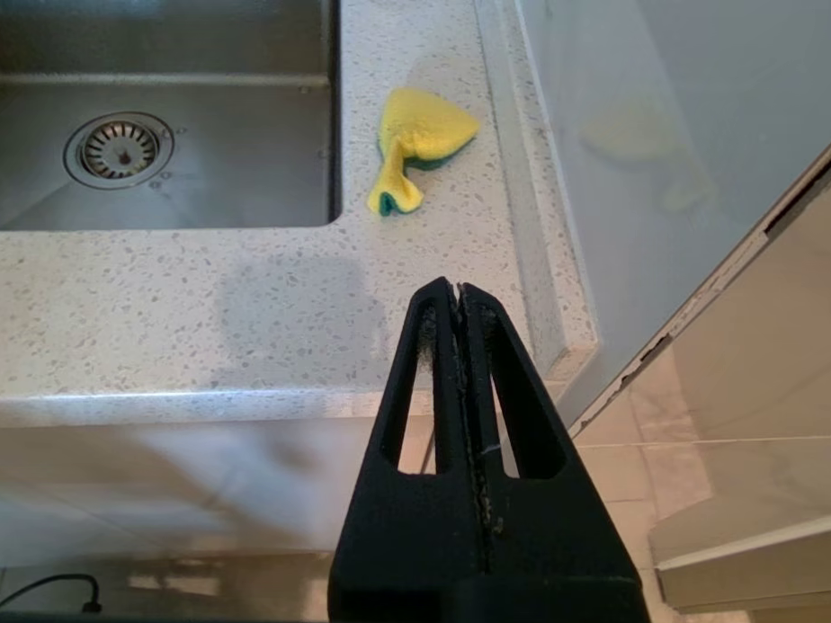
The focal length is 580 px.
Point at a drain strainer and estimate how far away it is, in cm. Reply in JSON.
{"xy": [120, 146], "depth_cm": 64.0}
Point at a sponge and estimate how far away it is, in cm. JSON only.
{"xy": [428, 127], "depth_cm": 35.6}
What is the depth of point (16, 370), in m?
0.284
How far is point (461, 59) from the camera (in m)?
0.416
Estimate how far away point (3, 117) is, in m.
0.646
